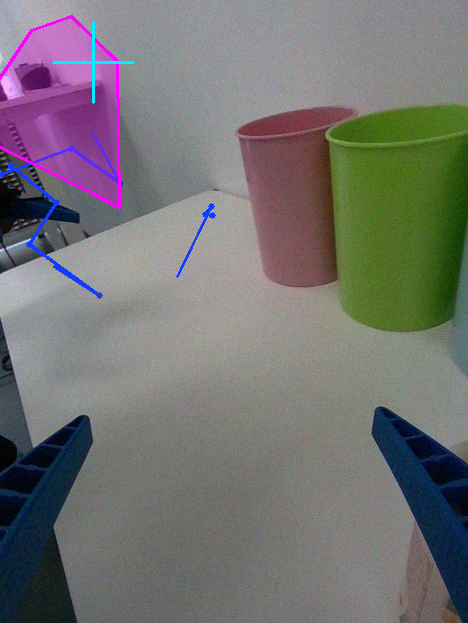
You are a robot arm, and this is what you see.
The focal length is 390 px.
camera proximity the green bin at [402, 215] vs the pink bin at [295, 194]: The green bin
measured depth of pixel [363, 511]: 301 mm
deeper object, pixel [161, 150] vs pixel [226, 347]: Pixel [161, 150]
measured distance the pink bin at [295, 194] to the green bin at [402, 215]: 160 mm
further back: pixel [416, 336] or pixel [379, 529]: Pixel [416, 336]
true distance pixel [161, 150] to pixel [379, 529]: 1224 mm
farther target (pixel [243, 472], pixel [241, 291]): Pixel [241, 291]
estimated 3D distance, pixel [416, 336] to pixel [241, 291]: 265 mm
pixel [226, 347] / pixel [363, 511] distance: 256 mm
